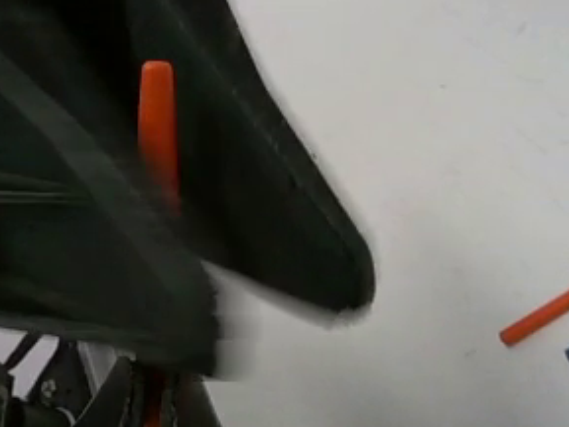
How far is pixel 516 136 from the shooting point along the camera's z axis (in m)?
0.431

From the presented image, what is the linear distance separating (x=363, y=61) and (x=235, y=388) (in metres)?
0.239

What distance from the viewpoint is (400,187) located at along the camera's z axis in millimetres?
473

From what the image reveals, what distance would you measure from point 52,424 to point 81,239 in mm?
480

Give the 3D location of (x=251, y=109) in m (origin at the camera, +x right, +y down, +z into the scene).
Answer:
(-0.006, -0.017, 0.127)

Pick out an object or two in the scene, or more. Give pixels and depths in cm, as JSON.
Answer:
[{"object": "orange stick-like utensil", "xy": [158, 132], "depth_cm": 12.3}]

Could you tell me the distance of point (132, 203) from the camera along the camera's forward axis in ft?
0.366

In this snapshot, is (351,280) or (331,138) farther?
(331,138)

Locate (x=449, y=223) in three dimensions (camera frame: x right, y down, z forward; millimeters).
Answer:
(89, 6, 437)

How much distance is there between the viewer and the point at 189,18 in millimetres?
135

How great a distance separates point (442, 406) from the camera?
38.9cm

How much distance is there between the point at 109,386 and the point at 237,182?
0.040 meters

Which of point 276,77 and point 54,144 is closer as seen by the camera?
point 54,144

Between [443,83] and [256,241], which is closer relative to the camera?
[256,241]

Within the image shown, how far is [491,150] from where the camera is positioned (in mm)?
439

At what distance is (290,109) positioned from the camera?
0.586 meters

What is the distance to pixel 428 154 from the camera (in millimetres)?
470

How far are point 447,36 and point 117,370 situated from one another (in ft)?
1.359
